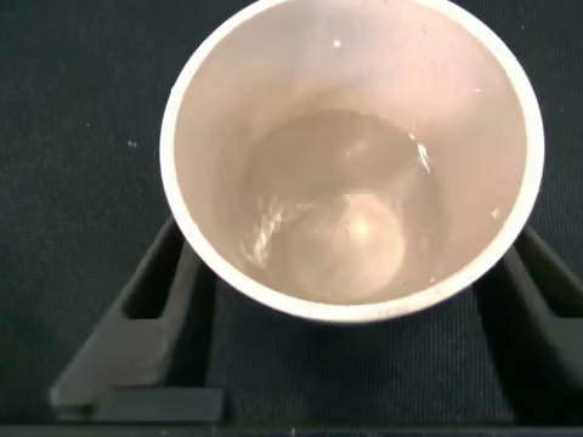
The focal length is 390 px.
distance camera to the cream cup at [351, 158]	13.4cm
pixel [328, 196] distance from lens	14.1cm
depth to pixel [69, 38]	21.6cm
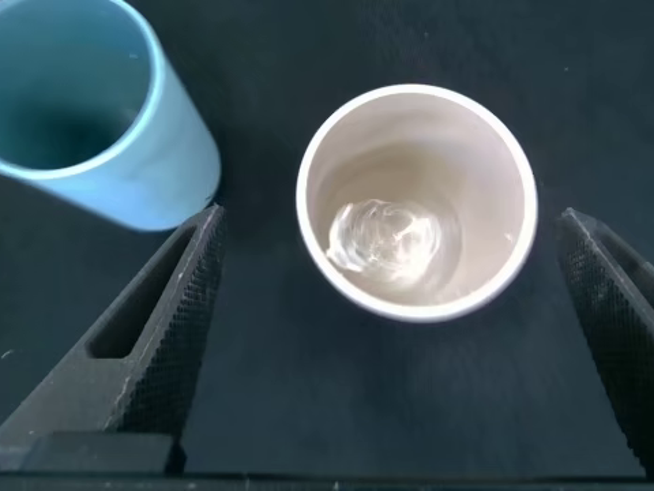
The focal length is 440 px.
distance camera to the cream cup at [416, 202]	22.3cm
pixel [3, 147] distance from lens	16.2cm
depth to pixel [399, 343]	22.8cm
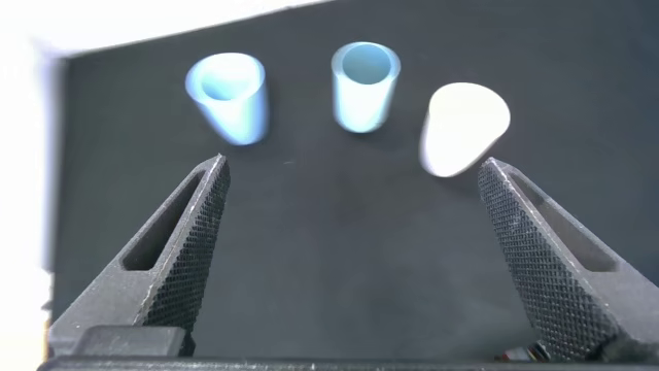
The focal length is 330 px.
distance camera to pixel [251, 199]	42.4cm
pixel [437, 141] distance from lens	38.0cm
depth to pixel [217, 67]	40.5cm
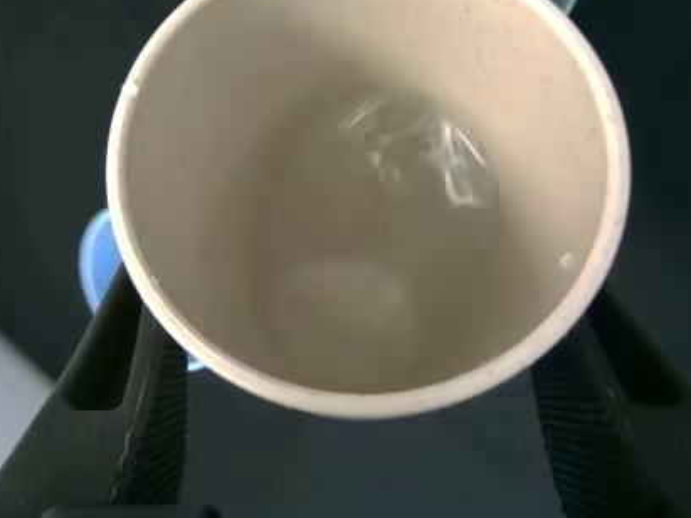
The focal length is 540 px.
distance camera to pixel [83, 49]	32.6cm
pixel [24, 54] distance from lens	34.4cm
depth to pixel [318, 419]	35.3cm
